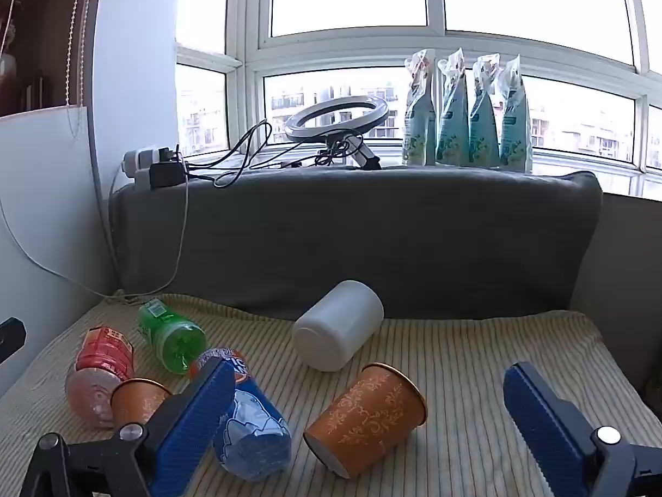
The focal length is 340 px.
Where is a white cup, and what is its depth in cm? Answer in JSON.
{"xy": [329, 333], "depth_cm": 33.2}
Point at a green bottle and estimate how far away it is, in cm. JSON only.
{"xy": [178, 341], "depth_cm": 33.0}
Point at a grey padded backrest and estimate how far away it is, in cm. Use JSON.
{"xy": [444, 242], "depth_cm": 44.9}
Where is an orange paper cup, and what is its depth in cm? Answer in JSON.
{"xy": [378, 412], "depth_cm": 23.3}
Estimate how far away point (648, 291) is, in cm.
44.2
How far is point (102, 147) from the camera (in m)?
0.486
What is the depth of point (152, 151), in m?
0.484
